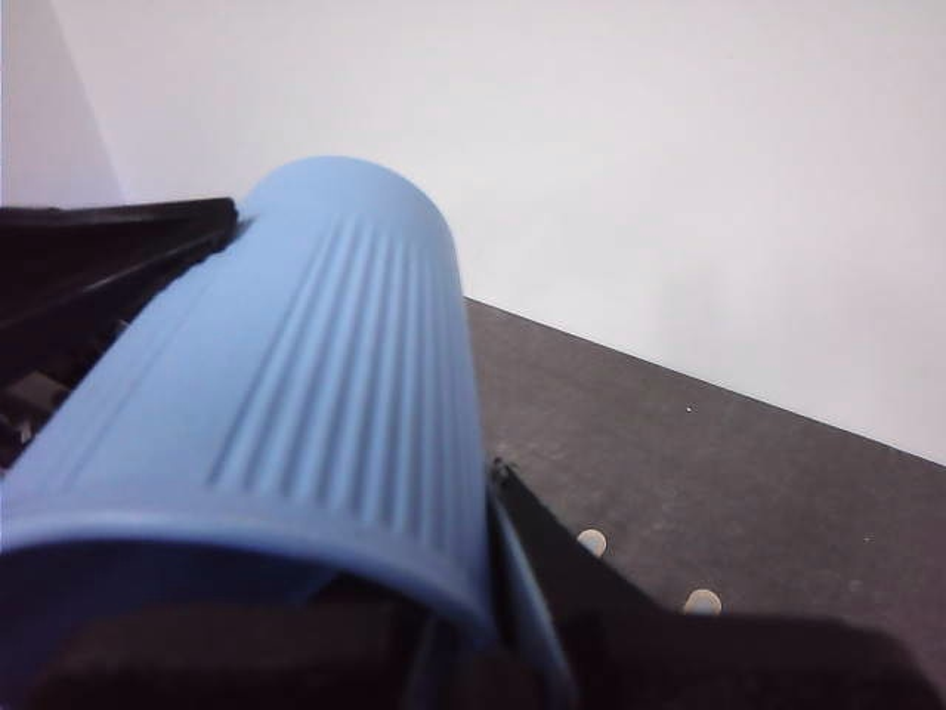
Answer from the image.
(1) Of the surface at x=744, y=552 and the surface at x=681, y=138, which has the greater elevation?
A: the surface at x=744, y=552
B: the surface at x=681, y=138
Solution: B: the surface at x=681, y=138
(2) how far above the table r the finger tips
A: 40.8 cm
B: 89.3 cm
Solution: A: 40.8 cm
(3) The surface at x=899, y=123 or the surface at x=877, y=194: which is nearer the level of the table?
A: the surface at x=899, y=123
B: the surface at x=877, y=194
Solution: B: the surface at x=877, y=194
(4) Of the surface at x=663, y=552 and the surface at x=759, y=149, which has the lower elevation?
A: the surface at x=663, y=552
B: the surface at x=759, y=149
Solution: A: the surface at x=663, y=552
